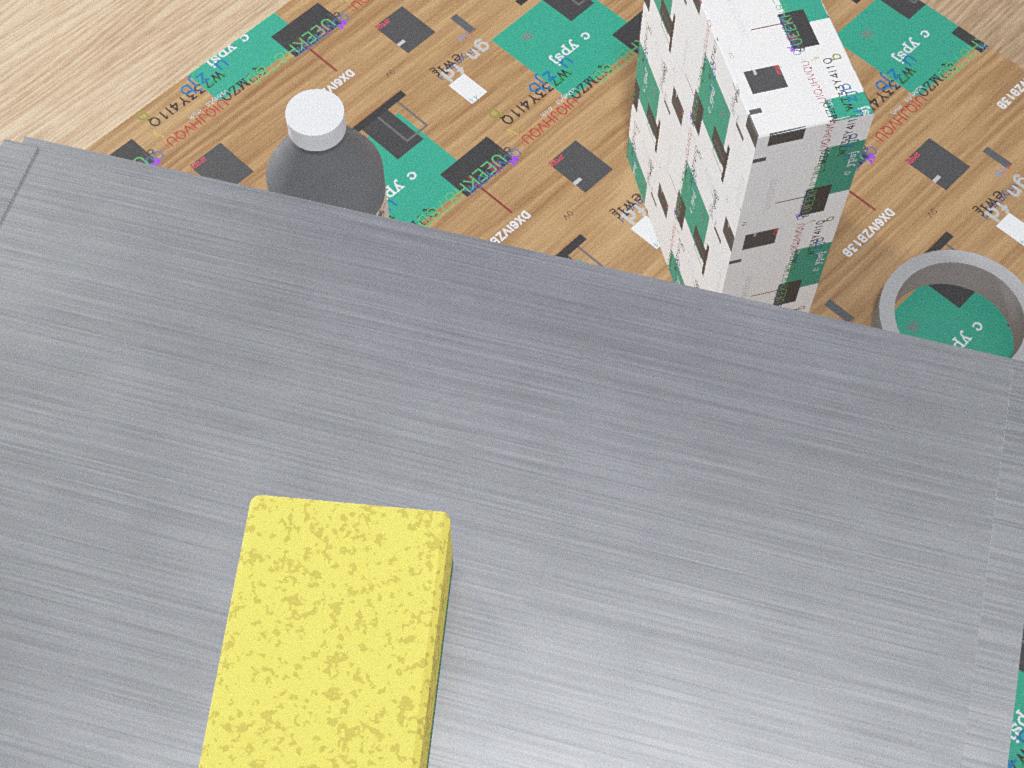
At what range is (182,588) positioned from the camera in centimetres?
50.0

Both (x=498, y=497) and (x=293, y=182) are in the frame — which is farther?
(x=293, y=182)

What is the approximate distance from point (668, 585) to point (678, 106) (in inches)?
16.18

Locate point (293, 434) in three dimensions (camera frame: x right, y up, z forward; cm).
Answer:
(-7.4, -1.7, 52.7)

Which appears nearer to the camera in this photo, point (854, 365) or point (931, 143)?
point (854, 365)

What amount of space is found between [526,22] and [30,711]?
2.234 feet

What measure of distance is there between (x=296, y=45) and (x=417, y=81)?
8.7cm

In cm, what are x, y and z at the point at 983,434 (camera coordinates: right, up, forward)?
(16.0, -1.7, 52.8)

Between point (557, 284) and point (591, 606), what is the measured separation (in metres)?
0.122

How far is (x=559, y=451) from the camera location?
52.4cm

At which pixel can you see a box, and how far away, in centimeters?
[745,142], 74.8 centimeters

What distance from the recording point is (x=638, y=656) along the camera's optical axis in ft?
1.608

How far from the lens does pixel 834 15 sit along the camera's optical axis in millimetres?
1051

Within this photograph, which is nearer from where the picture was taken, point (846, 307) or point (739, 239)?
point (739, 239)

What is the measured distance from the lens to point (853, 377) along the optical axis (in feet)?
1.766

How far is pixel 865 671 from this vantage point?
19.21 inches

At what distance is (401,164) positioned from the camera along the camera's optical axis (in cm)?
99.0

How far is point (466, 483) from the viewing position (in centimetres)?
51.8
